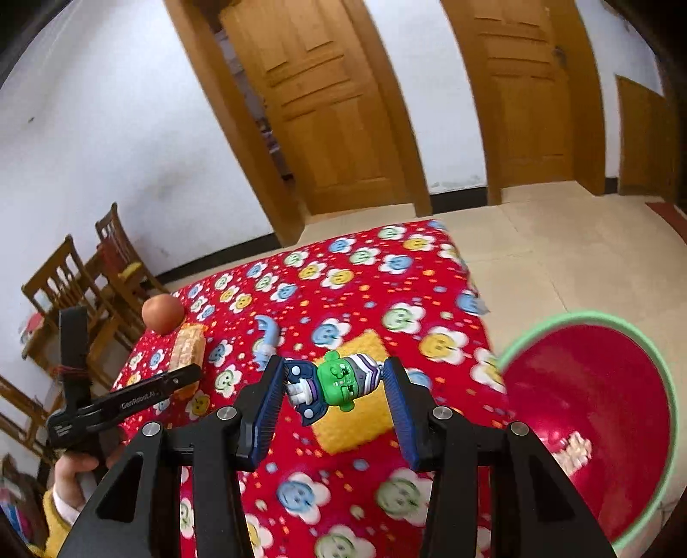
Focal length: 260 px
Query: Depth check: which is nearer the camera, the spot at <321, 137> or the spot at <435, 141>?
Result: The spot at <435, 141>.
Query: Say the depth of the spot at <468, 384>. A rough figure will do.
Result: 171 mm.
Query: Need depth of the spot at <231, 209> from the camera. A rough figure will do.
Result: 1568 mm.
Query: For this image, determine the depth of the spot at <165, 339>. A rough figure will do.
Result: 370 mm.
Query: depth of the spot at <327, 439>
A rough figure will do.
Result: 175 mm.
